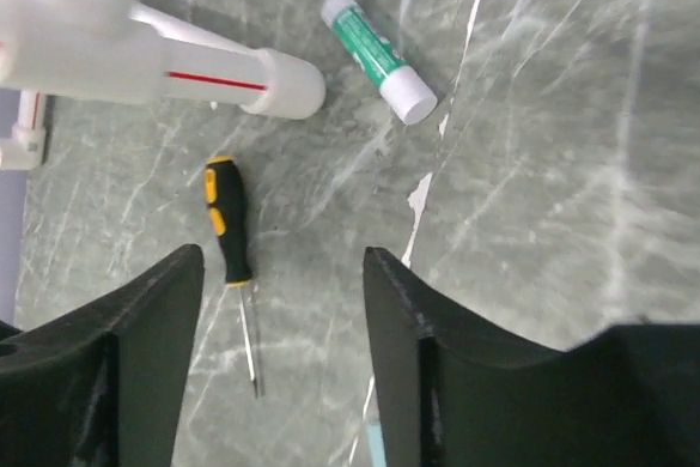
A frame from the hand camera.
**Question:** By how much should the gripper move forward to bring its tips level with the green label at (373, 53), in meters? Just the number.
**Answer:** 0.138

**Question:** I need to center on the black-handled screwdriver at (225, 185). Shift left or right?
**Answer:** left

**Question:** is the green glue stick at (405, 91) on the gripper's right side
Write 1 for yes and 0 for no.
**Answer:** 1

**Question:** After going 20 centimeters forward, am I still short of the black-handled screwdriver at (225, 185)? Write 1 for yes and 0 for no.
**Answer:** 0

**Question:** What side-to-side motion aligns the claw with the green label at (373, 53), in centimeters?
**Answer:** 4.0 right

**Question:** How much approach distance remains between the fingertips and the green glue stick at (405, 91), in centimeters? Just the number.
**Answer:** 11.6

